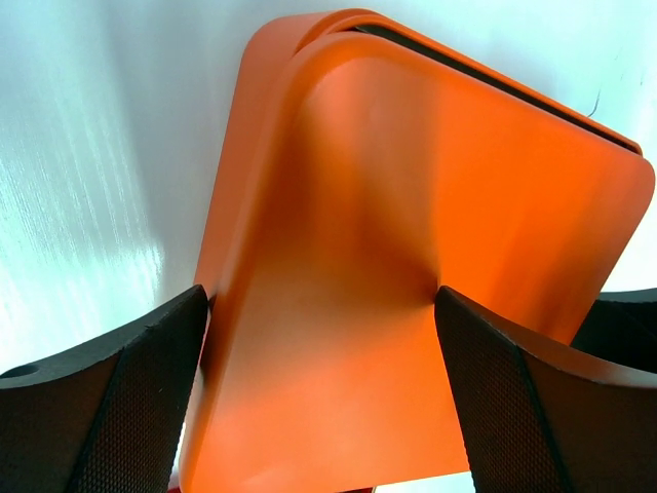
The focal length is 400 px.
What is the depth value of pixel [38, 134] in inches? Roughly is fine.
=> I'd estimate 5 inches.
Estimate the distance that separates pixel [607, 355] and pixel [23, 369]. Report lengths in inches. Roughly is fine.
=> 11 inches
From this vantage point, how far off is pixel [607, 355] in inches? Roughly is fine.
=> Roughly 9 inches.
